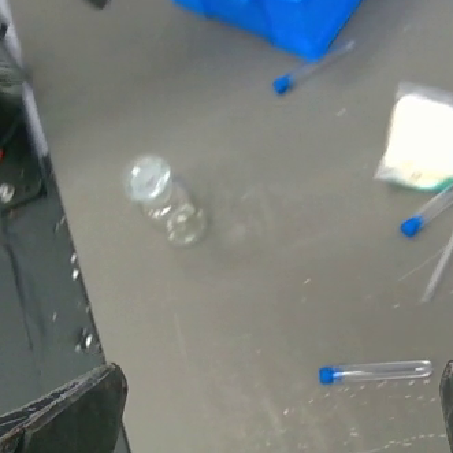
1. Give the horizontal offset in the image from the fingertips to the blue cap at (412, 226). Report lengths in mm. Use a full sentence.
Seen from the wrist camera, the blue cap at (412, 226) is offset from the fingertips by 103 mm to the right.
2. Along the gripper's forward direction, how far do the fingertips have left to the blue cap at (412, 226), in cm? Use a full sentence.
The remaining forward travel before the fingers are even with the blue cap at (412, 226) is 26.0 cm.
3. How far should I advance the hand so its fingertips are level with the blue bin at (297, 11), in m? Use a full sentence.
The axial distance from the jaws to the blue bin at (297, 11) is 0.416 m.
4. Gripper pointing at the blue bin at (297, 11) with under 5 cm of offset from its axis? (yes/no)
No
